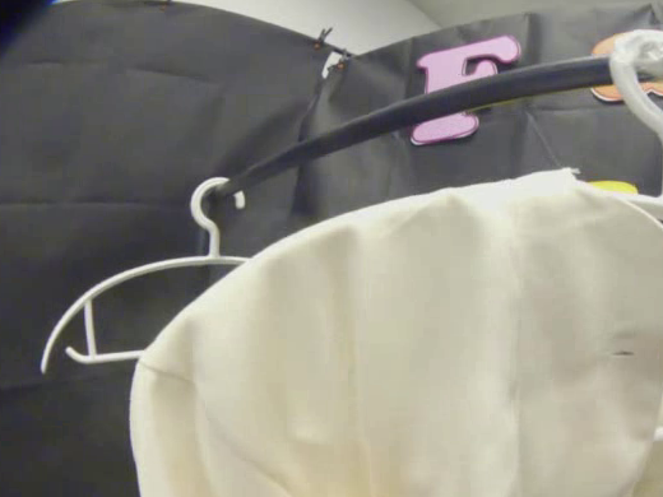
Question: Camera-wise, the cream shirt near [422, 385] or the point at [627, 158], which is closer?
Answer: the cream shirt near [422, 385]

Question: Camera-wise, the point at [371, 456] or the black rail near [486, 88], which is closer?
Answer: the point at [371, 456]

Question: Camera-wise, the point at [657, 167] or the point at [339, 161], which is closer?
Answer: the point at [657, 167]

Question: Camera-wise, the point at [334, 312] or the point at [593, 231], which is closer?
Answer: the point at [593, 231]

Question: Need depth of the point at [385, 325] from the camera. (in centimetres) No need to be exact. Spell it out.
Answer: thirteen centimetres

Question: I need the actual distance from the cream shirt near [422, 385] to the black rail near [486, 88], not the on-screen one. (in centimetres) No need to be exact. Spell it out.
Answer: seventeen centimetres

